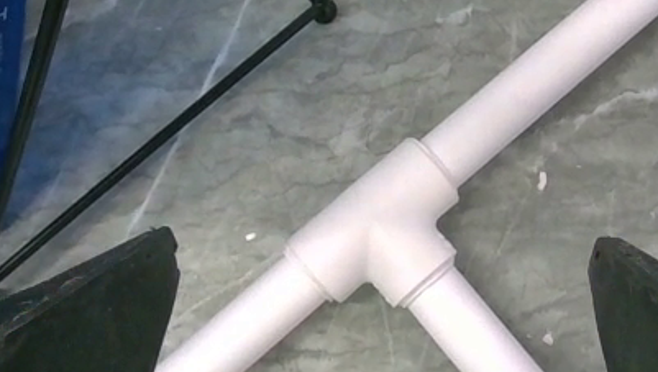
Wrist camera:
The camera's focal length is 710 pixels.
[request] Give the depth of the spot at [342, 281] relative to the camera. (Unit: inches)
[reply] 11.0 inches.
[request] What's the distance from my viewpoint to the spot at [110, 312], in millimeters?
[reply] The spot at [110, 312] sits about 122 millimeters away.
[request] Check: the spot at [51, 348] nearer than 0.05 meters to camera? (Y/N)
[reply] N
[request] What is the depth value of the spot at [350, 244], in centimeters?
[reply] Close to 27.8 centimeters.
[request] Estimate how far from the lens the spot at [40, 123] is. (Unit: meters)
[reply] It's about 0.335 meters away.
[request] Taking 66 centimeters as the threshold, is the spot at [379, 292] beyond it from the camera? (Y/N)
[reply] N
